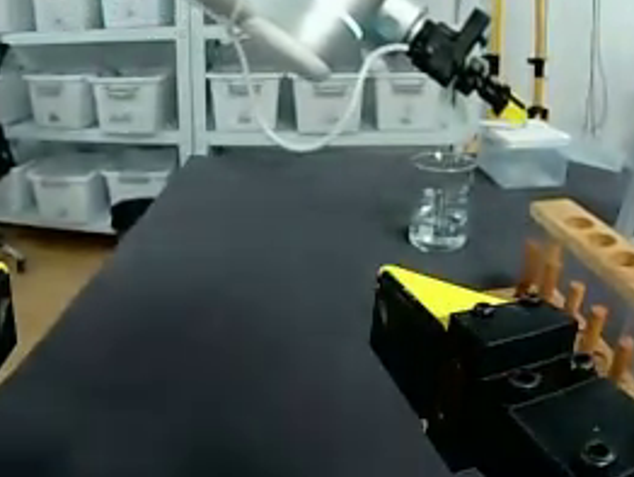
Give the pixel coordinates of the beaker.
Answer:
[446, 199]

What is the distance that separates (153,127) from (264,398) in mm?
1776

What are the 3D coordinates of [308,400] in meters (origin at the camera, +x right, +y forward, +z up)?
(-0.001, 0.297, -0.098)

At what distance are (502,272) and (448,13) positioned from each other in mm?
1651

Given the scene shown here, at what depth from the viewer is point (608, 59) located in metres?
2.325

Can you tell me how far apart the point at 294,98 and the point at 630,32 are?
195.2 centimetres

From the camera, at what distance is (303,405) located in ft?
0.962

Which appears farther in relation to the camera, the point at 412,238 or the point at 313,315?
the point at 412,238

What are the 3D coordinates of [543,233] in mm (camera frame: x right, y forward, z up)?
(241, 510, -9)

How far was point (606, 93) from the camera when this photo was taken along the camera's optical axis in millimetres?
2391

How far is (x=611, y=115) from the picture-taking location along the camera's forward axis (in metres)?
2.436

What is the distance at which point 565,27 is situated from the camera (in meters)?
2.254

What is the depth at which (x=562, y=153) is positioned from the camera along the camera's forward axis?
63.0 centimetres

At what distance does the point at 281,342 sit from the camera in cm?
35.2

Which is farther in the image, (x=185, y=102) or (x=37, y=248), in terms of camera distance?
(x=37, y=248)

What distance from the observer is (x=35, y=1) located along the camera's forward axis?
1.687 metres

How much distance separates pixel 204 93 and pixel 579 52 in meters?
1.918

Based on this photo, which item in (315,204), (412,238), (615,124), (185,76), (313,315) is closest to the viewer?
(313,315)
